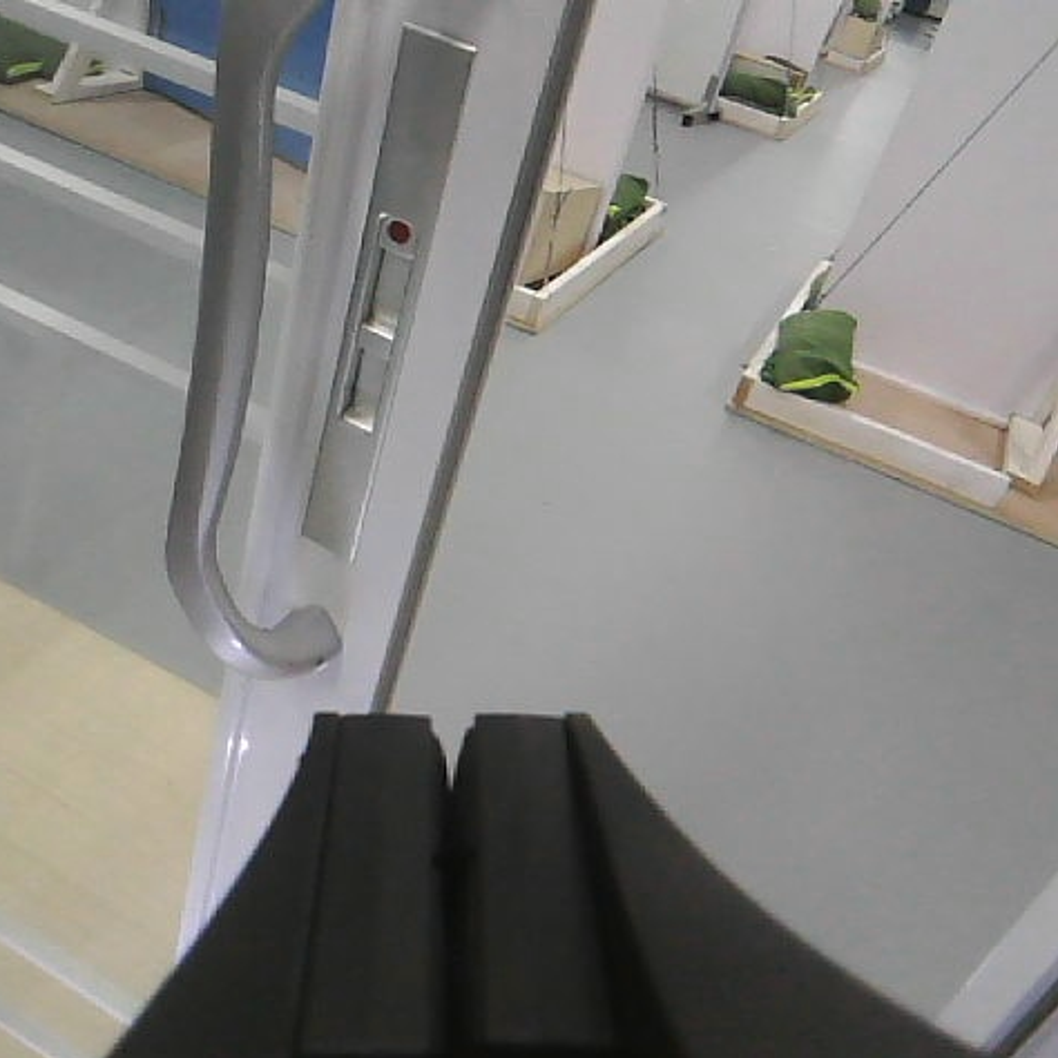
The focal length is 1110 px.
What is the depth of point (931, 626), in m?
2.035
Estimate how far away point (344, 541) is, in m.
0.456
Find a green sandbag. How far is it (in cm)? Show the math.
Pixel: (813, 358)
Opposite edges: (773, 350), (850, 358)
Apparent size = √((850 - 773)² + (358 - 350)²) = 77 px
Physical size ≈ 17.7 cm
Depth = focal length × physical size / apparent size = 1110 × 17.7 / 77 = 255.2 cm
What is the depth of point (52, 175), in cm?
46.3
